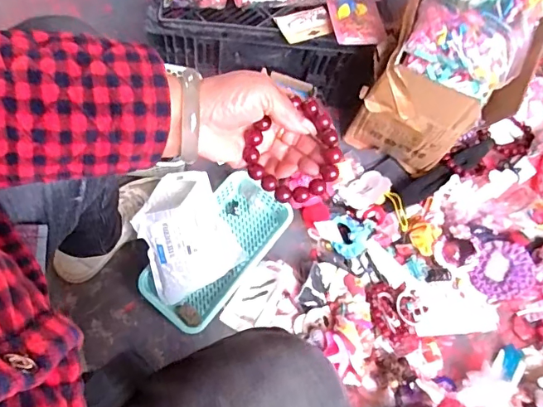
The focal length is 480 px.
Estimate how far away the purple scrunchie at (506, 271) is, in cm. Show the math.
Edge pixels: (467, 271), (536, 271)
True size ≈ 11.4 cm
Size in the image = 536 − 467 = 69 px
Distance = focal length × true size ÷ size in the image = 480 × 11.4 ÷ 69 = 79.3 cm
